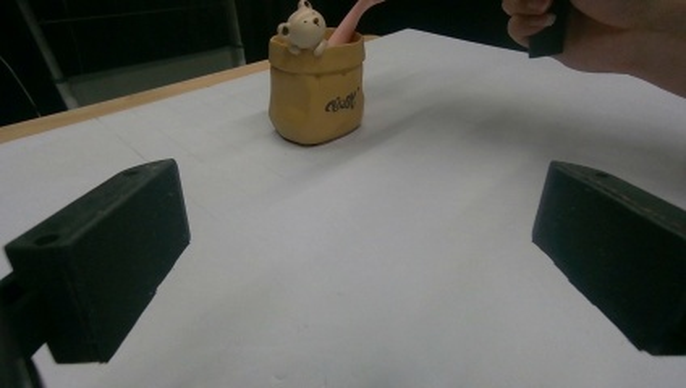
[request] Tell me the distance from the viewpoint to the spot at pixel (x=531, y=291). In metres, please. A rough figure will do. Leave out the unit.
[reply] 0.17
[request] Quick one: the spot at pixel (x=610, y=299) or the spot at pixel (x=330, y=214), which is farther out from the camera?
[reply] spot at pixel (x=330, y=214)
[request] Find which of the spot at pixel (x=191, y=102) and the spot at pixel (x=110, y=198) lies farther from the camera.
[reply] spot at pixel (x=191, y=102)
